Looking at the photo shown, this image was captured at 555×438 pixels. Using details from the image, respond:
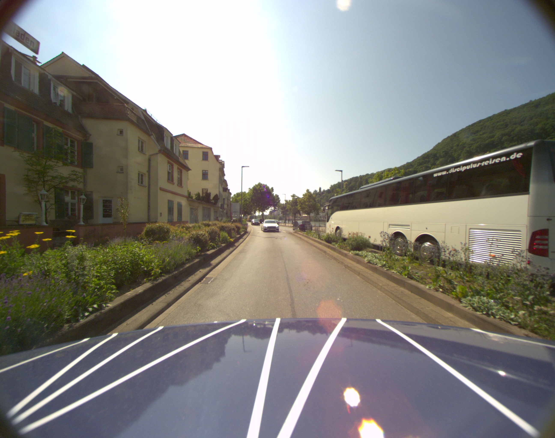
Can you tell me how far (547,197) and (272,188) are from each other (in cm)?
7148

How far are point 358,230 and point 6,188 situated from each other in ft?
57.0

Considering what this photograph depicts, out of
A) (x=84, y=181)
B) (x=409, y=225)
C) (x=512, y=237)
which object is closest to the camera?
(x=512, y=237)

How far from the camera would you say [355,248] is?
738 cm

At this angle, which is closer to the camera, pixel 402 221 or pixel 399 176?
pixel 402 221

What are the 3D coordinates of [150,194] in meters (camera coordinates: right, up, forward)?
(-10.25, 2.13, 15.63)

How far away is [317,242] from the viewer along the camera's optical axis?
11013 millimetres

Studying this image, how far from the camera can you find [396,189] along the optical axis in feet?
27.7

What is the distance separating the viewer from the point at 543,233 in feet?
13.1

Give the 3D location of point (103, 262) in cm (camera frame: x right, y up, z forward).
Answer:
(-327, -77, 363)

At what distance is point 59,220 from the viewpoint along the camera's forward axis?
11267 millimetres

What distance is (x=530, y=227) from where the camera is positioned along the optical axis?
4176 millimetres

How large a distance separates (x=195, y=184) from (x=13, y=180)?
89.5ft

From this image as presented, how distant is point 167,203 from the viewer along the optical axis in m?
17.5

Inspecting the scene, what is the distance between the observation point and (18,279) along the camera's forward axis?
7.63 ft

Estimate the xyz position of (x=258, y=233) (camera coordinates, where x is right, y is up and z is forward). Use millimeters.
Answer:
(-2192, -1355, 21144)

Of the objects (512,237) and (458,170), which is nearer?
(512,237)

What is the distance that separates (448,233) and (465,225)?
563 mm

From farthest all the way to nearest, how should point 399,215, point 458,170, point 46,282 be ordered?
point 399,215 > point 458,170 > point 46,282

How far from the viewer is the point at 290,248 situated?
10.9m

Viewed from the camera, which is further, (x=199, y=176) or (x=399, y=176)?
(x=199, y=176)

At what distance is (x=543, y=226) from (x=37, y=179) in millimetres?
19171

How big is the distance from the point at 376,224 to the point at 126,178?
15776 mm
